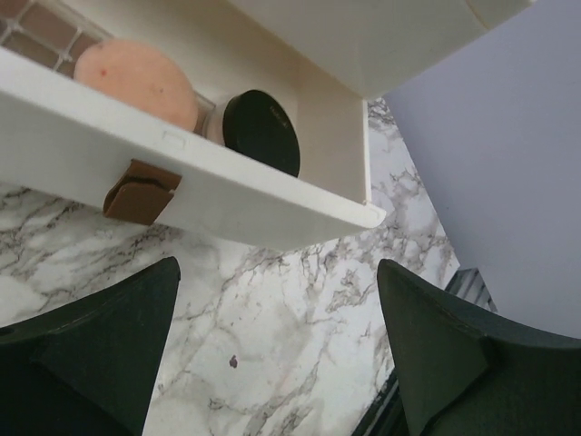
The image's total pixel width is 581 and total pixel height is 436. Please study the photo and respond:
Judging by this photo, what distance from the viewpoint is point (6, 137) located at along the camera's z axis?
0.415ft

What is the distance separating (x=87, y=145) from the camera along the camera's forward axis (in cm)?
12.8

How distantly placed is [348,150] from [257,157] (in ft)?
0.208

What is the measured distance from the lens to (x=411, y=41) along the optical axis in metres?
0.180

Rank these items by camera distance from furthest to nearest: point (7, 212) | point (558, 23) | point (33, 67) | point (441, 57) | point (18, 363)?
1. point (558, 23)
2. point (7, 212)
3. point (441, 57)
4. point (33, 67)
5. point (18, 363)

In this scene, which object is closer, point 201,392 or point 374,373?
point 201,392

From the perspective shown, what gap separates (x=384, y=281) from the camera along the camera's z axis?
0.139 metres

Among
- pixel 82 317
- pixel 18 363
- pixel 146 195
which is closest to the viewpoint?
pixel 18 363

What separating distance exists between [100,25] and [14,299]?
16.3cm

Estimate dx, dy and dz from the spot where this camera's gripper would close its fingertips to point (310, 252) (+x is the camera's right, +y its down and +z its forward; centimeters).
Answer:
(2.4, 1.3, 23.3)

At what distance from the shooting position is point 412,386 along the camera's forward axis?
0.107m

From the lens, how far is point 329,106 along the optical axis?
0.255 metres

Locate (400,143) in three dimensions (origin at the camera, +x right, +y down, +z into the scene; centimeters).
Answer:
(17.9, -13.1, 59.1)

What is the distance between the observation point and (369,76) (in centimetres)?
20.5

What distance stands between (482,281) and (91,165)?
0.669 metres

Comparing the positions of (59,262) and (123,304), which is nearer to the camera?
(123,304)

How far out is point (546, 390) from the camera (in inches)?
2.10

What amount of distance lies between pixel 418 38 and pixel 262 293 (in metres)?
0.237

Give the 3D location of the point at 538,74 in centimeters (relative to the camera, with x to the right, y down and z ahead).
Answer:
(33.6, -20.2, 48.2)

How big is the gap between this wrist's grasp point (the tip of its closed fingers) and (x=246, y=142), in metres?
0.081

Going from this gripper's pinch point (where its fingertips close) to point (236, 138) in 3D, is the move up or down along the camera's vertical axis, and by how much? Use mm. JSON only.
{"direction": "up", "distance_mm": 64}

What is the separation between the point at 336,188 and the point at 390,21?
0.315ft

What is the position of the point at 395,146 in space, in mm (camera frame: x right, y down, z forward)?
(165, -123, 576)

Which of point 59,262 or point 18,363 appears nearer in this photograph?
point 18,363

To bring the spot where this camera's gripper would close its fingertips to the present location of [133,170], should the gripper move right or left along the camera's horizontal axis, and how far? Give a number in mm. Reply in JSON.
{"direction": "left", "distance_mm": 55}

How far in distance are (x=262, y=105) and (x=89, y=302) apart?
0.153 metres

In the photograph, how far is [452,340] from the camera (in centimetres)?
8.0
